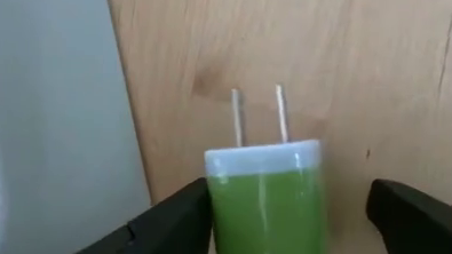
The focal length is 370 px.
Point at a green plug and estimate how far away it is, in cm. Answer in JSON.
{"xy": [263, 177], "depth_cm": 8.6}
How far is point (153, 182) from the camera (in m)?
0.128
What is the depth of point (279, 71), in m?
0.116
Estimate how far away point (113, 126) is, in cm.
11.9
